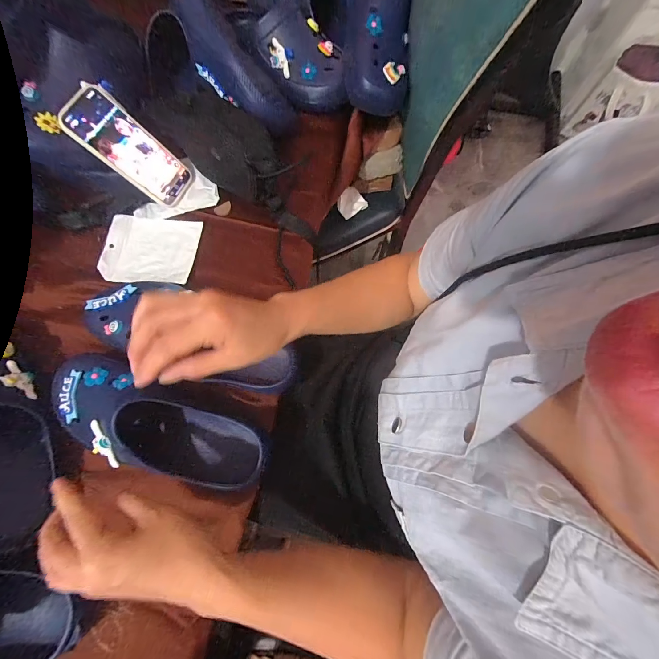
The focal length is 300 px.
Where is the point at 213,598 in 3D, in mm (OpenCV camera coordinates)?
(-94, 219, 247)

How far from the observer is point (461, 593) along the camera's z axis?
8.22 inches

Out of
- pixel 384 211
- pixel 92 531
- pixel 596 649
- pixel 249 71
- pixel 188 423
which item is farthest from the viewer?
pixel 384 211

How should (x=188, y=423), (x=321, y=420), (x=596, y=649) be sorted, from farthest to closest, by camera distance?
(x=321, y=420) → (x=188, y=423) → (x=596, y=649)

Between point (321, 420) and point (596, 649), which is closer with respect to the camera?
point (596, 649)

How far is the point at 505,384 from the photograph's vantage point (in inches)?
6.54

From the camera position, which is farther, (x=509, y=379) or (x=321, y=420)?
(x=321, y=420)

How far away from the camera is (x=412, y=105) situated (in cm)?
57.1

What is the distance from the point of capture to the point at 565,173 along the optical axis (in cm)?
18.5

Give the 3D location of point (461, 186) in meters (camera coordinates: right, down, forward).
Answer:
(0.556, -0.600, 1.276)

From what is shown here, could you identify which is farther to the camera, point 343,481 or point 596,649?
point 343,481

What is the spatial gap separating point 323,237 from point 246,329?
0.487m

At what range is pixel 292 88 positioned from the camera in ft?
1.820

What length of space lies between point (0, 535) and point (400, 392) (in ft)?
1.475

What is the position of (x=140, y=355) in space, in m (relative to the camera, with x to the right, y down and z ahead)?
(-0.151, 0.021, 0.241)

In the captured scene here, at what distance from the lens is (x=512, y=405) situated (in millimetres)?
169

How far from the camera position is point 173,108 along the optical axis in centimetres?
51.1

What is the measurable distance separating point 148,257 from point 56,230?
147 millimetres

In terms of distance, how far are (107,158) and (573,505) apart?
24.93 inches

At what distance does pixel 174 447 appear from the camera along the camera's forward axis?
0.374 meters

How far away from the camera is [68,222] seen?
487mm

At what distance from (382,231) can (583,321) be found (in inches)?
24.85

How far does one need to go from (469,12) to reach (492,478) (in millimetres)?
586
